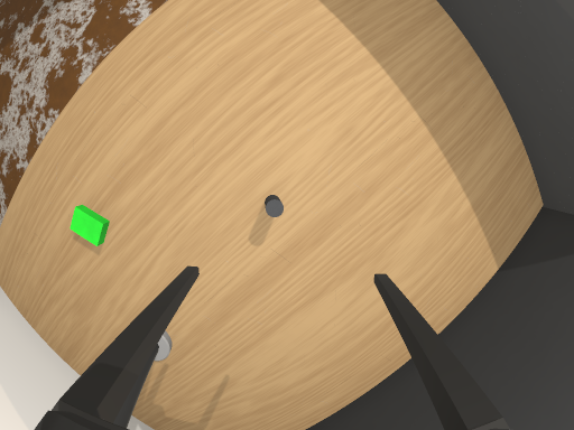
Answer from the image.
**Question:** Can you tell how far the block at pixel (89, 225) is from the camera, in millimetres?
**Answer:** About 380mm

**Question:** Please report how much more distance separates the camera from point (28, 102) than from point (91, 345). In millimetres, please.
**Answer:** About 405mm

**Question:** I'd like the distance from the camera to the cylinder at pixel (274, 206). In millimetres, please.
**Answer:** About 375mm

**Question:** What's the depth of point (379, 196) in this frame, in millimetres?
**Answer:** About 450mm

